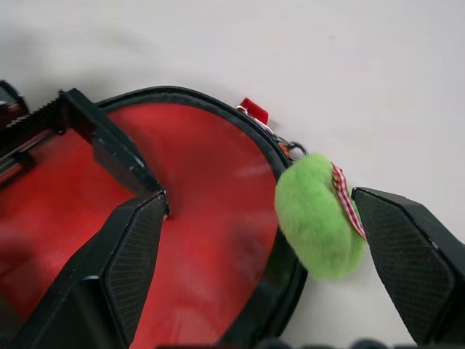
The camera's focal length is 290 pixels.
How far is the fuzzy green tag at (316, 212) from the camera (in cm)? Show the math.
Physical size ≈ 5.8 cm
Endpoints: (296, 162), (342, 277)
Size in pixels = sqrt((342 - 296)^2 + (277 - 162)^2) = 124 px
Depth = focal length * physical size / size in pixels = 290 * 5.8 / 124 = 13.6 cm
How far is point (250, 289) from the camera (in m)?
0.140
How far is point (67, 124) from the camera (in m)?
0.170
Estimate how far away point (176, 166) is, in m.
0.175
